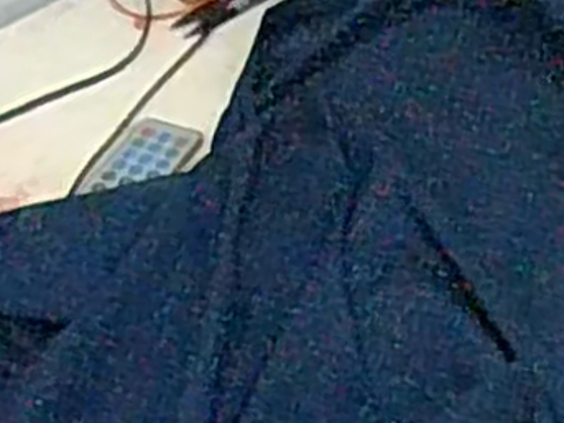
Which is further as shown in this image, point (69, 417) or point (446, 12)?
point (446, 12)

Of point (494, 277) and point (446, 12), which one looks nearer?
point (494, 277)

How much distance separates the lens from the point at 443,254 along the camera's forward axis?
0.479 metres

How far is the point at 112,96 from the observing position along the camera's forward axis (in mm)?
654

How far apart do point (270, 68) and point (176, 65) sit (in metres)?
0.073

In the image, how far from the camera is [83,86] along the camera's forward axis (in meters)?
0.666

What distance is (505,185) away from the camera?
504mm

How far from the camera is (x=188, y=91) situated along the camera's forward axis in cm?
65.3

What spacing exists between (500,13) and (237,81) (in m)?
0.155

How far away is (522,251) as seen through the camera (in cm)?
47.5

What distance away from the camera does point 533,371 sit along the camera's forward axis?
1.445 feet

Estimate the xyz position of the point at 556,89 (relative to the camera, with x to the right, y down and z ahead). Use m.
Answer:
(0.137, -0.061, 0.548)

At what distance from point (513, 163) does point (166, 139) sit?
0.205 metres

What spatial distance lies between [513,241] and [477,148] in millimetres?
62

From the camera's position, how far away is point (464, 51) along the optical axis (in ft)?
1.958

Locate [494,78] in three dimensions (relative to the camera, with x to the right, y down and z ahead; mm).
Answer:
(109, -69, 567)

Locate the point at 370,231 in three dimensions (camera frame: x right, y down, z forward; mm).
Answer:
(39, 9, 493)

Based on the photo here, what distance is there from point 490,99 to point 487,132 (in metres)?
0.029

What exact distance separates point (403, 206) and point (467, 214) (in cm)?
2.9

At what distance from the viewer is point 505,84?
0.562 metres
